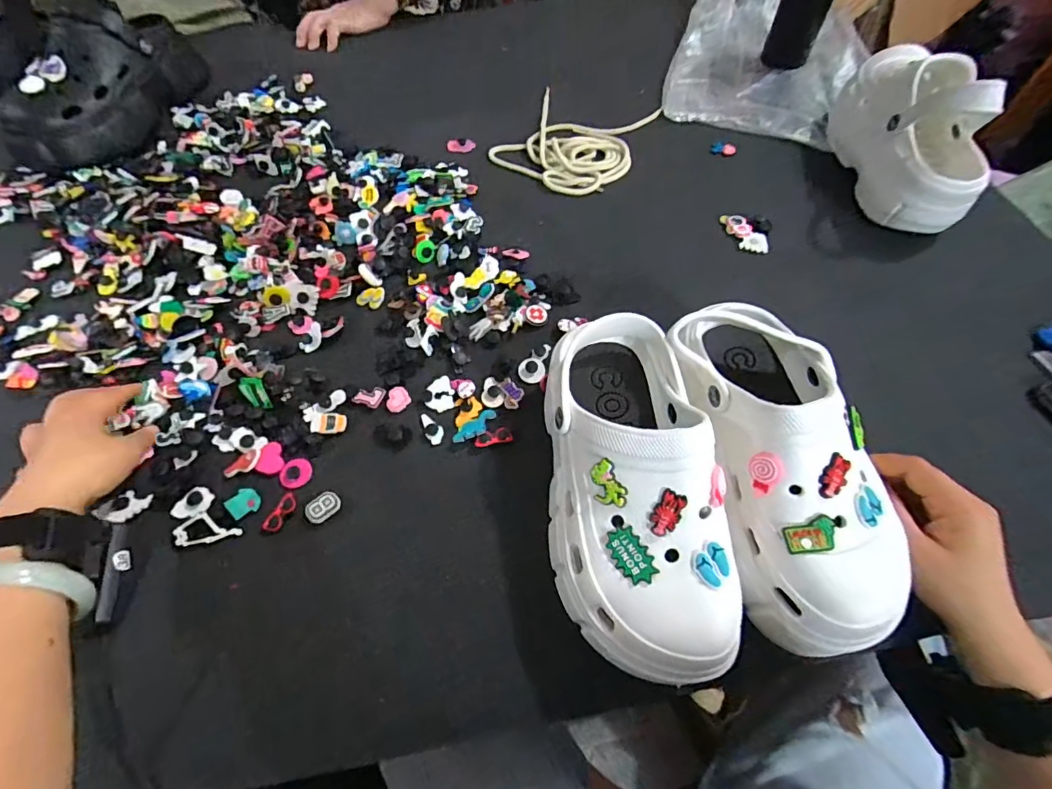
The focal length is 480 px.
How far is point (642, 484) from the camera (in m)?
0.283
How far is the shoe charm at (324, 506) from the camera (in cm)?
38.6
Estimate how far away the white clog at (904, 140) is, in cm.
51.4
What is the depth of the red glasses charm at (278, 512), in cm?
38.1
